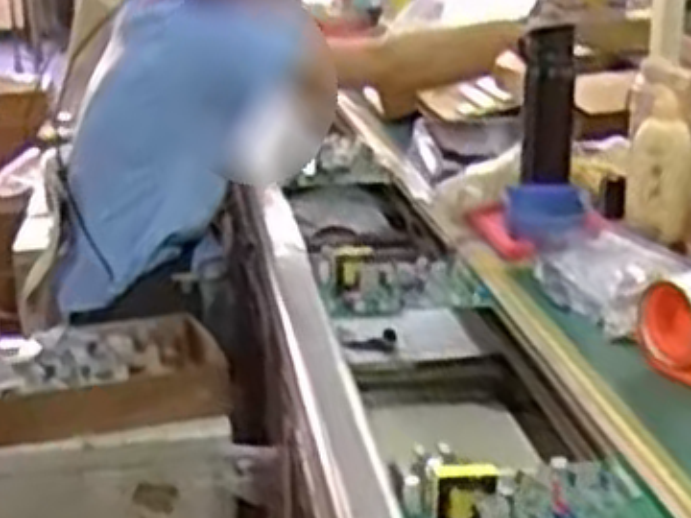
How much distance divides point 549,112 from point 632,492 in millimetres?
733

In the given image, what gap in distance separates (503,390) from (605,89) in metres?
0.57

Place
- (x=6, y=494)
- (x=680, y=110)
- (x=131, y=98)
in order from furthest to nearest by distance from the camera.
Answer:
(x=131, y=98)
(x=6, y=494)
(x=680, y=110)

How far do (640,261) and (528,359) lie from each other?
0.520 ft

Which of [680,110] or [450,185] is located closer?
[680,110]

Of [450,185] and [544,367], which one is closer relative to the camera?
[544,367]

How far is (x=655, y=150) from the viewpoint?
1.54 meters

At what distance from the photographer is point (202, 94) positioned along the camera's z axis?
2142 mm

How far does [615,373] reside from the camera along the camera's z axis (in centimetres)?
125.4

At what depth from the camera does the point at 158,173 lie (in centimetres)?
210.0

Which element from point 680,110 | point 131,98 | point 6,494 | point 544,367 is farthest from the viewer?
point 131,98

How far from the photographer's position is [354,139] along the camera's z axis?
2300 mm

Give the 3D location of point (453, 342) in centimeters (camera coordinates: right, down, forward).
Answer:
(13.2, 10.2, 164.8)

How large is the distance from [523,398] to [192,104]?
95.7 centimetres

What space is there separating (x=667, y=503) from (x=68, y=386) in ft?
3.30

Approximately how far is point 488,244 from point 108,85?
79.4 centimetres

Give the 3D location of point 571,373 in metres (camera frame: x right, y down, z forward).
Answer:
(0.207, 0.105, 1.247)

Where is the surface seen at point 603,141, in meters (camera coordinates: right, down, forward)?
(0.338, -0.153, 1.802)

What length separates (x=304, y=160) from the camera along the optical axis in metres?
2.26

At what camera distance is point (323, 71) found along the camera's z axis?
218.8 cm

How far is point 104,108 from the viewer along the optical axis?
213.3cm

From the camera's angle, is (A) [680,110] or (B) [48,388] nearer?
(A) [680,110]

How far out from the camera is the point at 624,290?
1328mm
